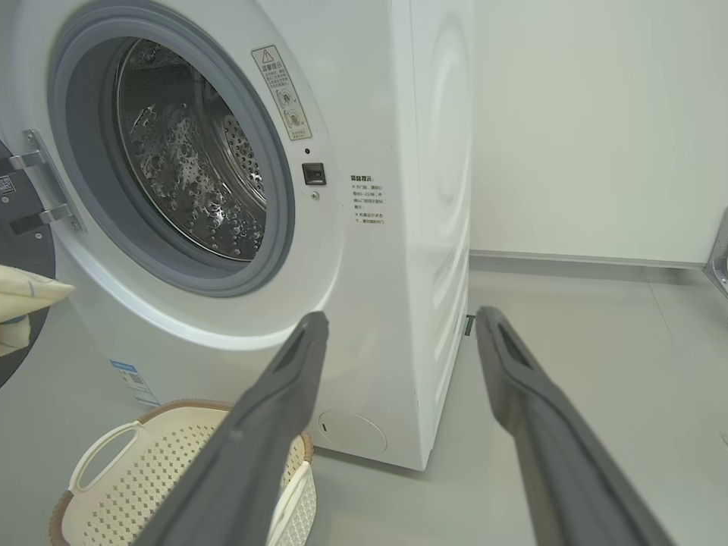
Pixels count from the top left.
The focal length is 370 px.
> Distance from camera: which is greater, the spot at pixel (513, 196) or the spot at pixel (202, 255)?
spot at pixel (513, 196)
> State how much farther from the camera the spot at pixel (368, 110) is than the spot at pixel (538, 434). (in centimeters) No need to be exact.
24
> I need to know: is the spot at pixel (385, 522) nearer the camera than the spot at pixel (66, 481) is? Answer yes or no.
Yes.
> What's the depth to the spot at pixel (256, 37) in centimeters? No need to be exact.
33
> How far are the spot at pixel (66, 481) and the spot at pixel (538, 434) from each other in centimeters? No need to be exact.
87
